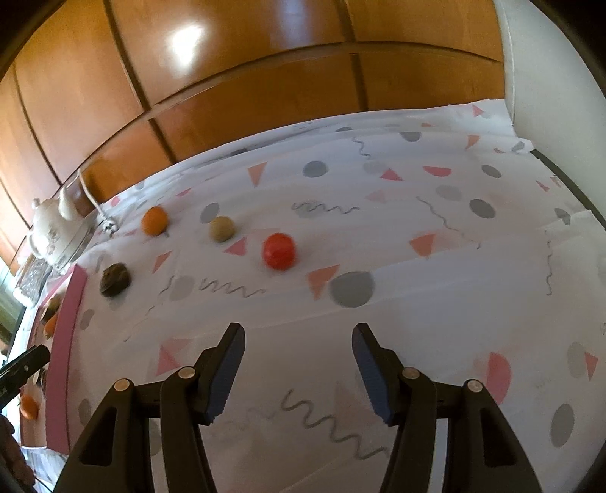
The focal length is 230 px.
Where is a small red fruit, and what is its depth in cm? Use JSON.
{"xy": [278, 245], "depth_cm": 17.0}
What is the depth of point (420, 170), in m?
0.227
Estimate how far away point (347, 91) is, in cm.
31.9
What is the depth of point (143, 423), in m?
0.055
